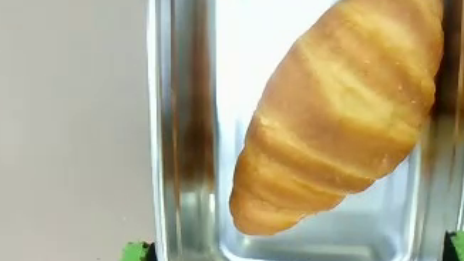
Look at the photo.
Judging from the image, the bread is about 5.1 inches long.
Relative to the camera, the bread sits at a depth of 7.8 inches.
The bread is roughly 2.6 inches across.
